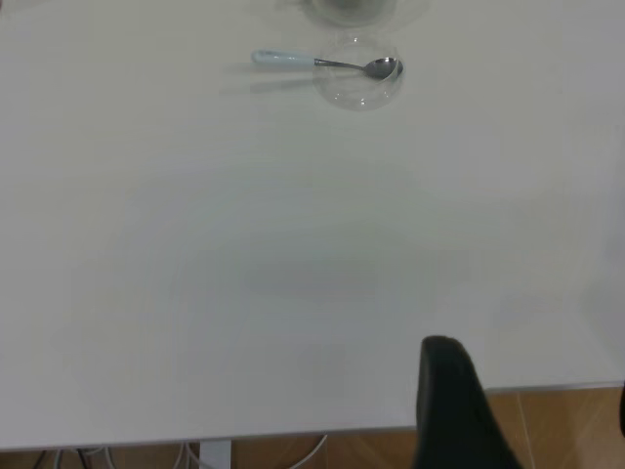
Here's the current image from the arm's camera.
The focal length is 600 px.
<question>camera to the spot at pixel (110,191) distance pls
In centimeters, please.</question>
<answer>53.4 centimeters</answer>
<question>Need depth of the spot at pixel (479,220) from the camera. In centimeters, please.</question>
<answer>51.8 centimeters</answer>
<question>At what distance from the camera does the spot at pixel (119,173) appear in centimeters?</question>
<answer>54.3 centimeters</answer>
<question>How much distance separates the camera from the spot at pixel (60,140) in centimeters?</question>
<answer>55.9 centimeters</answer>
